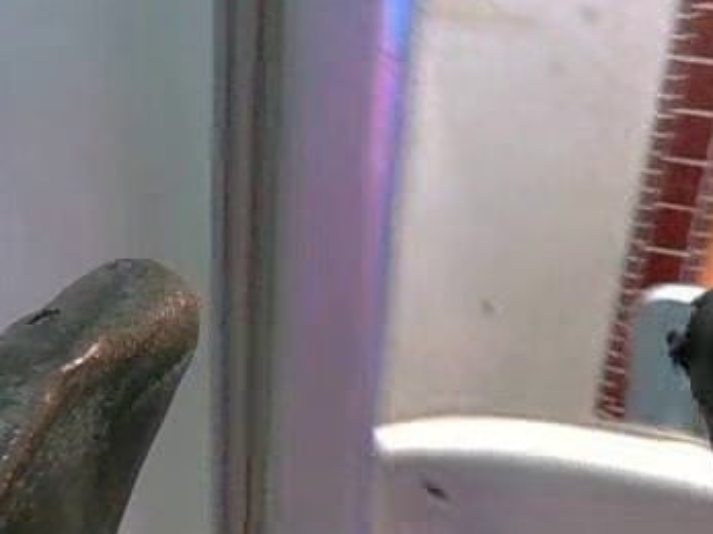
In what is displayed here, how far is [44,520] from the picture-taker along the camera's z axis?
6.6cm

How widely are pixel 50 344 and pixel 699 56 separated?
874 mm

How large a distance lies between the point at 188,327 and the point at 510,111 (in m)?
0.88

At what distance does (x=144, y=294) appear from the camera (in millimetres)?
92

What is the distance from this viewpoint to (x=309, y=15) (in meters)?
0.14

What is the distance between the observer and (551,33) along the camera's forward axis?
35.25 inches

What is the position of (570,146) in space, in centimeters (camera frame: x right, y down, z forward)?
(23.5, -13.2, 92.1)

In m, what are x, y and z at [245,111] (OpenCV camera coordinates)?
(-0.019, -0.027, 0.146)

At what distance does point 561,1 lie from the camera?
88.2cm

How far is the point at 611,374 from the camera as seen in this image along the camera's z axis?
38.35 inches

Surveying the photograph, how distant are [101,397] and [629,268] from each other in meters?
0.91

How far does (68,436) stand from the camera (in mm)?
70

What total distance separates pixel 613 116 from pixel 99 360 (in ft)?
2.92

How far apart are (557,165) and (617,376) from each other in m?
0.26

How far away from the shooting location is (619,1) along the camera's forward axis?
862mm

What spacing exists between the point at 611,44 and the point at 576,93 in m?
0.06

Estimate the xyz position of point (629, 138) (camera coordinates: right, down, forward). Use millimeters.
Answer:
(293, -138, 896)

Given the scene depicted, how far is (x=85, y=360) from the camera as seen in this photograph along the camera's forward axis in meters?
0.07
